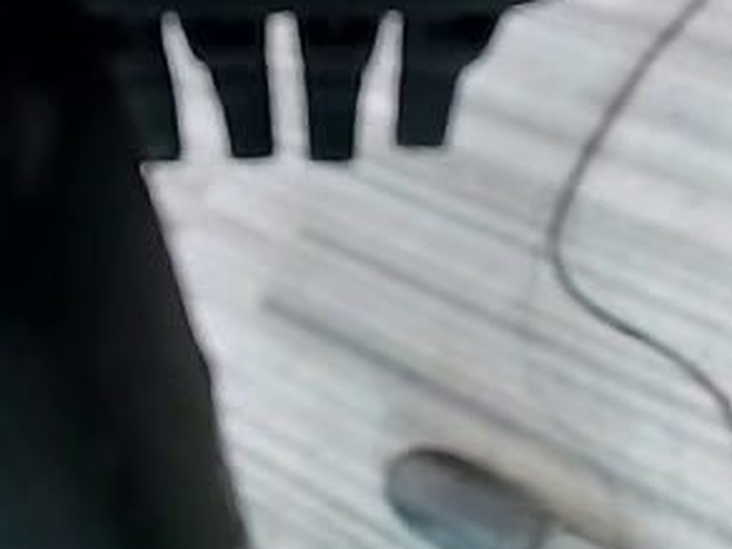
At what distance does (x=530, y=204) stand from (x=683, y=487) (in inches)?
9.33

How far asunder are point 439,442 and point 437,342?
77 millimetres

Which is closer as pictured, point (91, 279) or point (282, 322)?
point (91, 279)

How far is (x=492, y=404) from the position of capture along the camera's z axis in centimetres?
62.4

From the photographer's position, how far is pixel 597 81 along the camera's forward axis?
25.71 inches

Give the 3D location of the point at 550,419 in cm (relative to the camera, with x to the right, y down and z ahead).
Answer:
(14.1, 10.9, 61.6)

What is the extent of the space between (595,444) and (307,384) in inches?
9.00

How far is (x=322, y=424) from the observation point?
25.18 inches

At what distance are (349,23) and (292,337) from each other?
56.5 centimetres

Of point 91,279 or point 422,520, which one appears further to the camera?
point 422,520

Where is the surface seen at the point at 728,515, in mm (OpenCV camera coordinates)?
(258, 168, 589)

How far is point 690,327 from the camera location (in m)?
0.610

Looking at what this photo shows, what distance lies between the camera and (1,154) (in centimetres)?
6.6

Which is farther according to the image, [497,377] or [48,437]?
[497,377]

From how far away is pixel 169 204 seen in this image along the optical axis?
2.285 ft

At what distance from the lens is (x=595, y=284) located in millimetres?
626

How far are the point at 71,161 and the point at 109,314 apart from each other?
1.8 cm

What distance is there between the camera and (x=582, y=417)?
613mm

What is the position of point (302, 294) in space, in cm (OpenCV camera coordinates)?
(-5.6, 1.6, 66.1)

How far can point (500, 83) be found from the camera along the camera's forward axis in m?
0.668
